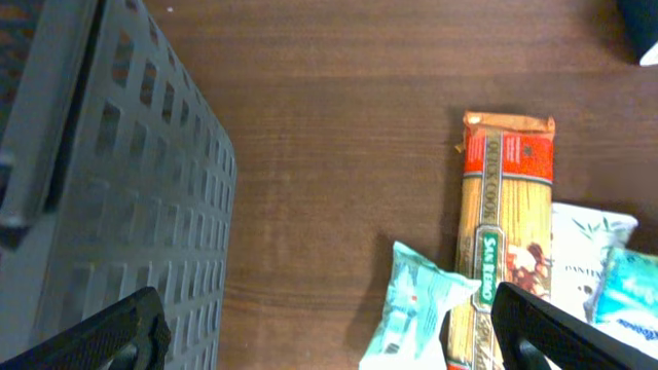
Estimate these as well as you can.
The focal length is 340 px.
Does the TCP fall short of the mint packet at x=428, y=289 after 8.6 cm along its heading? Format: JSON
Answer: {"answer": true}
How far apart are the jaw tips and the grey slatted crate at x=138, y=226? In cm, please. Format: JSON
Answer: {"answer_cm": 13.4}
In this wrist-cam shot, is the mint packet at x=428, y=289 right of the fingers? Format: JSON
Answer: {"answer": true}
